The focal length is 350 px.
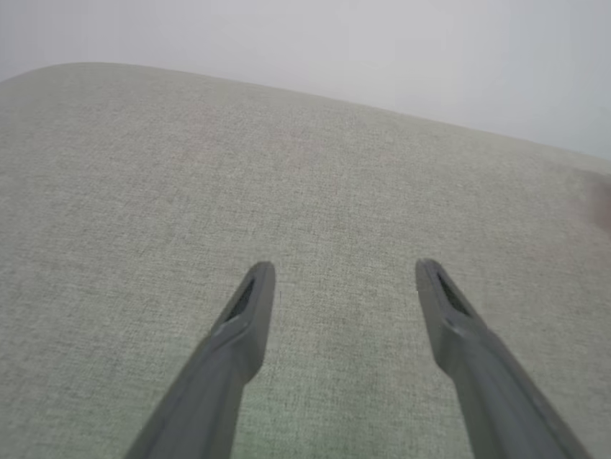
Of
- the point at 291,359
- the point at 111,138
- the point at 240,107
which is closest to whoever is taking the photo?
the point at 291,359

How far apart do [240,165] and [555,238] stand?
0.755 ft

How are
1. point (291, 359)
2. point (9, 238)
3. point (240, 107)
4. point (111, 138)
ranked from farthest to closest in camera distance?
point (240, 107) > point (111, 138) > point (9, 238) > point (291, 359)

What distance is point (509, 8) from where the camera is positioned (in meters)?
0.441

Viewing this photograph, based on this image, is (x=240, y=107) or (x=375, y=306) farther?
(x=240, y=107)

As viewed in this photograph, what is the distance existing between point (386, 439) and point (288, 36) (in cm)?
51.6

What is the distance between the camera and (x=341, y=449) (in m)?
0.140

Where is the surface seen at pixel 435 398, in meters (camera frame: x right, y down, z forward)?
(0.057, 0.074, 0.152)

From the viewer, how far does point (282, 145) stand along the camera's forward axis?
0.288m

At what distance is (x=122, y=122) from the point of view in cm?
29.8

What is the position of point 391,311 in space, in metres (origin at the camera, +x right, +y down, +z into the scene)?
(0.043, 0.042, 0.179)

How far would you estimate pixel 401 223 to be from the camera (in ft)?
0.746

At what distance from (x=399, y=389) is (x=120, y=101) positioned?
32.6 centimetres

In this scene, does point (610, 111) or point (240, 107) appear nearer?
point (240, 107)

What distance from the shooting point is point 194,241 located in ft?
0.673

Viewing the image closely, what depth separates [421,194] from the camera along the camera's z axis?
9.98 inches

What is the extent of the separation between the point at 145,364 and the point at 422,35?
51.8cm

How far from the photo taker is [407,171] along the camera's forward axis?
0.276m

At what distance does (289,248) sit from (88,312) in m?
0.098

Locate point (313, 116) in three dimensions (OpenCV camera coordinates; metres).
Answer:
(0.008, -0.109, 0.342)

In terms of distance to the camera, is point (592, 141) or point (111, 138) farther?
point (592, 141)

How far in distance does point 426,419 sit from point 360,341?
42mm

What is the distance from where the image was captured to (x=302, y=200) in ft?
0.777
